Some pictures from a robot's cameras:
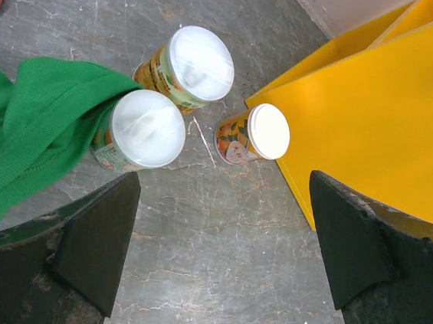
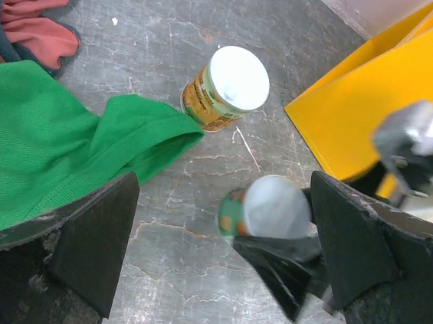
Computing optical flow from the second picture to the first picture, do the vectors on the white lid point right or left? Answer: left
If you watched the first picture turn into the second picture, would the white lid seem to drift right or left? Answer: right
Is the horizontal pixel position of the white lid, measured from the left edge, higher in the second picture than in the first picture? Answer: yes
